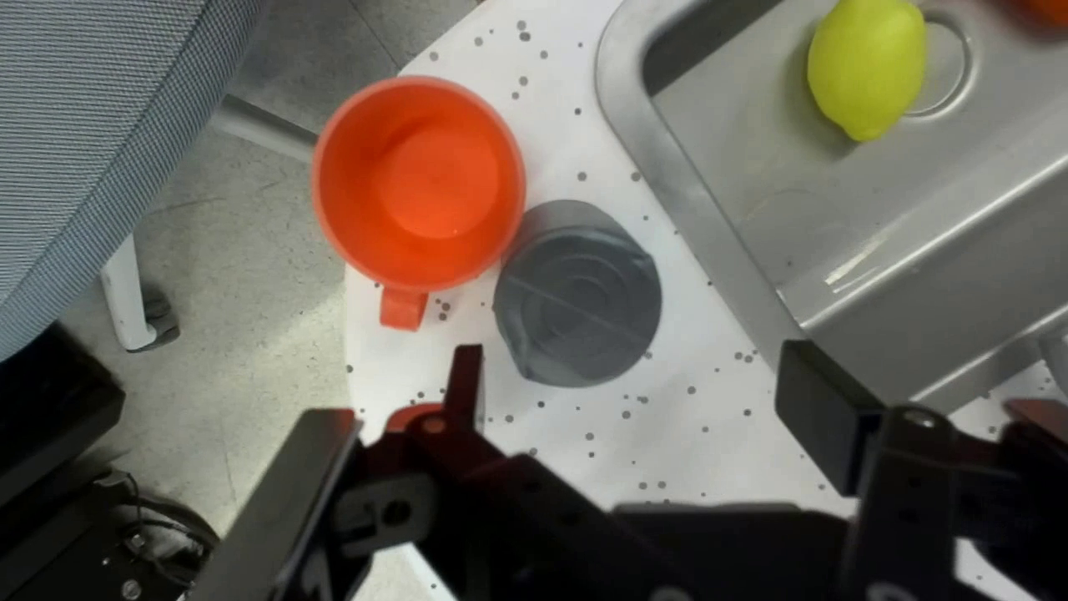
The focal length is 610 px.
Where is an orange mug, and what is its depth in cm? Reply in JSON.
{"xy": [430, 180], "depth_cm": 20.5}
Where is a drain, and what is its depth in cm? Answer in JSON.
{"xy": [943, 71], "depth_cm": 25.9}
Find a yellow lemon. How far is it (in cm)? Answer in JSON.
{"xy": [868, 71], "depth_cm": 22.7}
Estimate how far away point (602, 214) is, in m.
0.203
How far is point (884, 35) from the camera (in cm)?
22.1
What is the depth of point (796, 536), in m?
0.090
